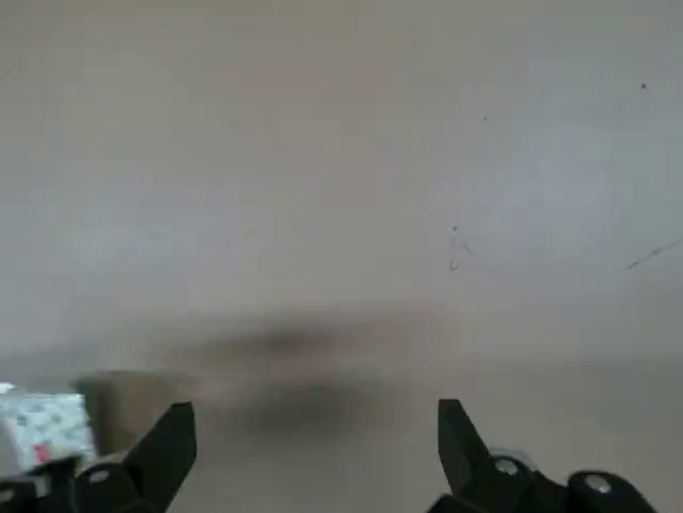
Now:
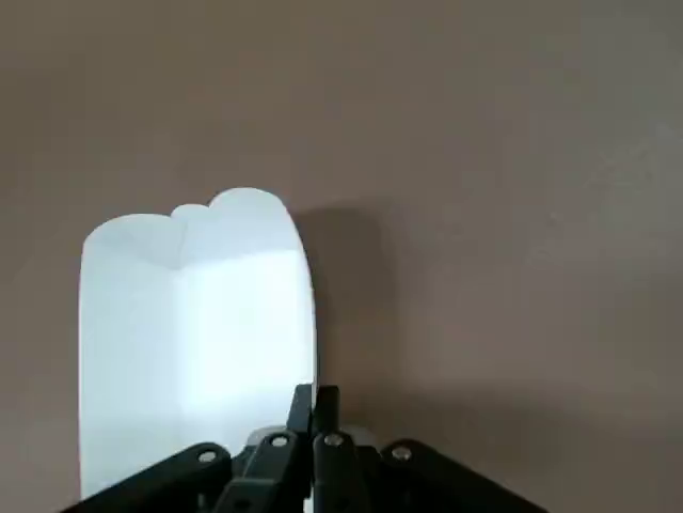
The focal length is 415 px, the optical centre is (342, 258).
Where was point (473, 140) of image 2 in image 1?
[282, 336]
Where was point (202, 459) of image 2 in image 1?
on the gripper
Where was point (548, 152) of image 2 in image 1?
[314, 355]
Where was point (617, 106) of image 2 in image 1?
[349, 343]
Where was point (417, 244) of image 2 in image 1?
[245, 380]
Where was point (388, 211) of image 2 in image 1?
[234, 358]
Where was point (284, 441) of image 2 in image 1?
on the gripper
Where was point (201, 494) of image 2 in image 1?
on the gripper
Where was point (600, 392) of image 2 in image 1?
[307, 471]
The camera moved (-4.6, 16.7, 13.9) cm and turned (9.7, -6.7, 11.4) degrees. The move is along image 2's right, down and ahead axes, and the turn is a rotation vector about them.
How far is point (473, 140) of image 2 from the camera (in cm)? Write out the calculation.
Match in image 1: (282, 336)
Lens distortion: small
Without the rotation = (282, 336) rotated by (-9.7, 6.7, -11.4) degrees = (353, 417)
Shift in y = 417 − 140 = 277 px
Pixels from centre = 417 − 258 = 159 px
Depth = (focal length × move down − pixels from centre × move ahead) / shift = (415 × 16.7 − 159 × 13.9) / 277 = (6930.5 − 2210.1) / 277 = 4720.4 / 277 = 17.0 cm
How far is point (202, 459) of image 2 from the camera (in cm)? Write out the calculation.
Match in image 1: it moves with the camera, so can't triangulate
Depth ≈ 10.1 cm
